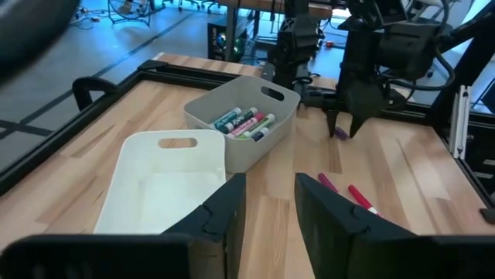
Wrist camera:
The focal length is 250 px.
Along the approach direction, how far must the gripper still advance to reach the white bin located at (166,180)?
25.7 centimetres
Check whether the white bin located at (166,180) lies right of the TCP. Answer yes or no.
no
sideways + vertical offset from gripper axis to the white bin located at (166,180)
left 14.2 centimetres, then down 13.8 centimetres
